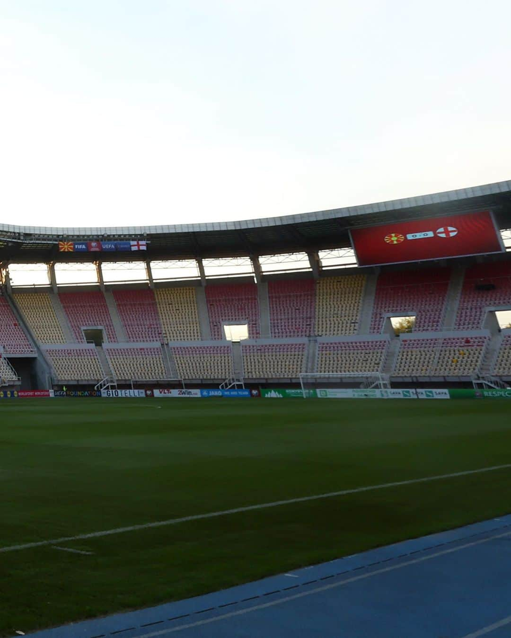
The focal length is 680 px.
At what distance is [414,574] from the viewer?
7629 mm

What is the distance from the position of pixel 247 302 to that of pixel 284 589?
67.7m

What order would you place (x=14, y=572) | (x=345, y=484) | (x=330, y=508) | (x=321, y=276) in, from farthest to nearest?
(x=321, y=276) → (x=345, y=484) → (x=330, y=508) → (x=14, y=572)

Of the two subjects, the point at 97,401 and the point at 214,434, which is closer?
the point at 214,434

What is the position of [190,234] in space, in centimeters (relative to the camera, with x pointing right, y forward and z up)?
(-661, 6900, 863)

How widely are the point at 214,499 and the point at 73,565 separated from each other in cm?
473

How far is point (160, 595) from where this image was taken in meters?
6.95

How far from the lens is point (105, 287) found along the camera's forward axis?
78.6 meters

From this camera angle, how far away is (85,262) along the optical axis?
77.4m

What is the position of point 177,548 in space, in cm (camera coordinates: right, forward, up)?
(-103, 902, -305)

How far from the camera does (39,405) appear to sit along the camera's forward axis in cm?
5212

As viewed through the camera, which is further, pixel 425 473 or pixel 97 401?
pixel 97 401

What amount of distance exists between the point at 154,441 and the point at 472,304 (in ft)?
153

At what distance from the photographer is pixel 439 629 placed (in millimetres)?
6023

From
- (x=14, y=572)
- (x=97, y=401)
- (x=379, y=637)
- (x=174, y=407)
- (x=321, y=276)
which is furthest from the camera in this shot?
(x=321, y=276)

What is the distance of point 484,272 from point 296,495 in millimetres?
56596

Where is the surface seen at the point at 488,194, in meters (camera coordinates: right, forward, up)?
(19.08, 55.50, 10.15)

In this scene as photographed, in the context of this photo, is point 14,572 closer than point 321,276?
Yes

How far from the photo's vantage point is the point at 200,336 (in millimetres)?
74125

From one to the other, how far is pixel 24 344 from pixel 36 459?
57800mm

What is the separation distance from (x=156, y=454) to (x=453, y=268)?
52.9 m

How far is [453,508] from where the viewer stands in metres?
11.5

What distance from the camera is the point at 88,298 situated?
255 ft
